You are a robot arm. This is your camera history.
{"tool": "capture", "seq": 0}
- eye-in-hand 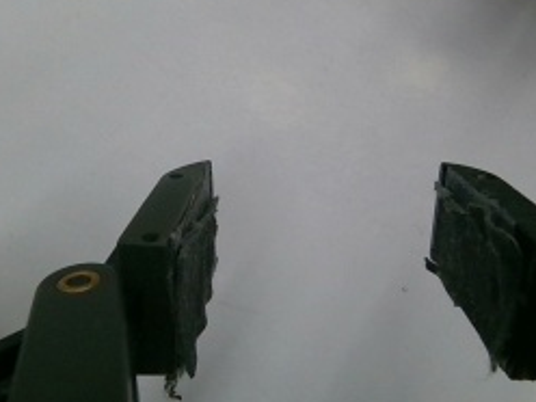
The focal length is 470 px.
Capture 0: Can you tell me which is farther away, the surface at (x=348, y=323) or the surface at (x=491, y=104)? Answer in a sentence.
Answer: The surface at (x=491, y=104) is deeper.
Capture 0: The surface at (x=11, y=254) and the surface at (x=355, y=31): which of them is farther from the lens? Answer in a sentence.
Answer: The surface at (x=355, y=31) is further away.
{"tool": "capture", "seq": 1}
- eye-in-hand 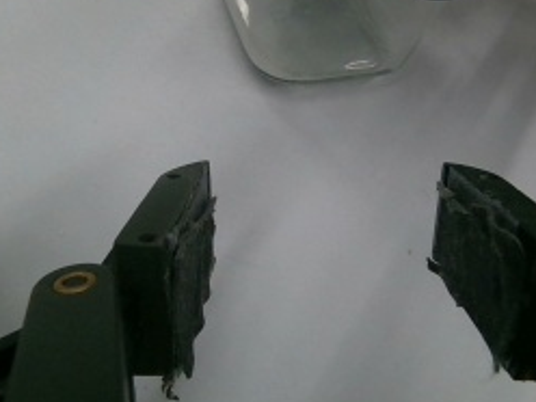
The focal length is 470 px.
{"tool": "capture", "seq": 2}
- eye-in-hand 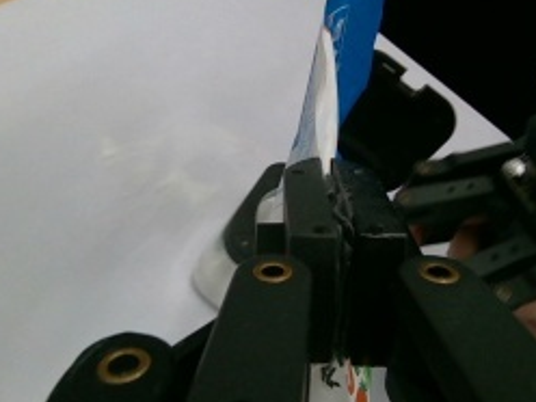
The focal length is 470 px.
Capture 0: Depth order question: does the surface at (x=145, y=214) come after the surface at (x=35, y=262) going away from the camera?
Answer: nope
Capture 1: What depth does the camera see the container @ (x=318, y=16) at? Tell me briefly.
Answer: Roughly 0.206 metres from the viewpoint.
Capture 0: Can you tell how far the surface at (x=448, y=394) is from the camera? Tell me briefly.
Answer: Looks like 0.161 metres.
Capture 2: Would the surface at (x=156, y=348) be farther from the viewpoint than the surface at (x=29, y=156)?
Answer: nope
